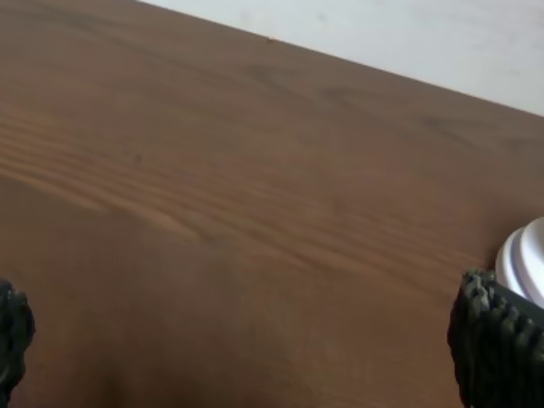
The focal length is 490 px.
In the pointing direction, the distance still to close between the jaws and the white scale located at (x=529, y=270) is 17.3 centimetres.
To grasp the white scale, the jaws have to slide right.
